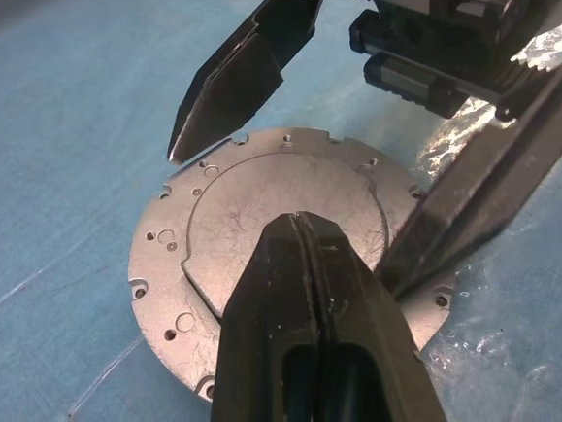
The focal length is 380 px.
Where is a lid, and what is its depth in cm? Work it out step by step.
Position in the image: (234, 219)
Edges: (140, 327), (368, 146)
Size in pixels = √((368 - 140)² + (327 - 146)²) = 291 px
Physical size ≈ 8.7 cm
Distance = focal length × physical size / size in pixels = 380 × 8.7 / 291 = 11.4 cm
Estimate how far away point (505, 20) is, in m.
0.089
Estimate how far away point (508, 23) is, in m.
0.091
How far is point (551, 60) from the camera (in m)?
0.216
